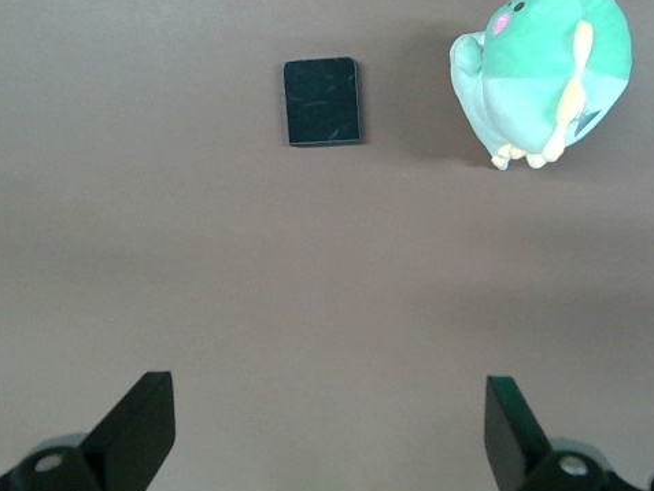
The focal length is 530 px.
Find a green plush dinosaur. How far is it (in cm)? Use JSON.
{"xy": [545, 69], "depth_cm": 35.4}
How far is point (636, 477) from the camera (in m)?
0.61
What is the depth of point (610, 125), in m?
0.53
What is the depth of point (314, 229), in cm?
56.2
